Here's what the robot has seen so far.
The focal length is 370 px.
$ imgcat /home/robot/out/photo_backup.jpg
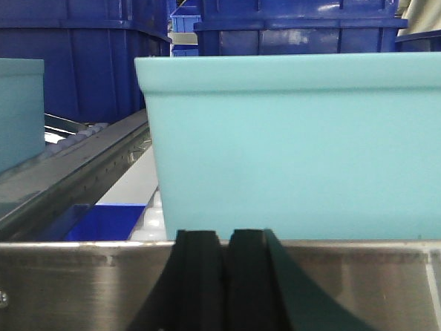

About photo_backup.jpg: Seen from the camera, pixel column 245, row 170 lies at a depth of 21.2cm.
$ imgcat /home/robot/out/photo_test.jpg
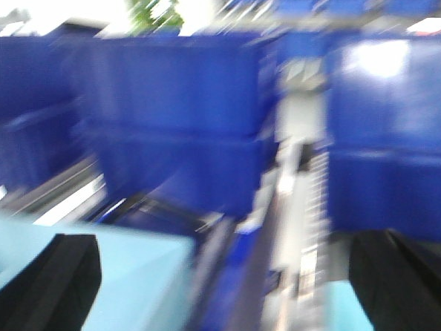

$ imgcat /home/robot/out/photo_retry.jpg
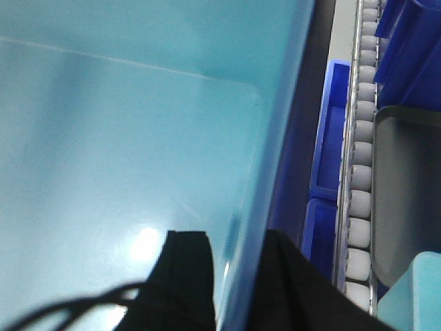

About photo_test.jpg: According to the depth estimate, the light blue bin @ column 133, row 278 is 45.2cm from the camera.
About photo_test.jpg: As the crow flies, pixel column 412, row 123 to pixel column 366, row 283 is 49.7cm.
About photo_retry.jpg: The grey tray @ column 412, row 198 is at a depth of 43.7cm.
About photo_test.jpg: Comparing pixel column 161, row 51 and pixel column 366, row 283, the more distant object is pixel column 161, row 51.
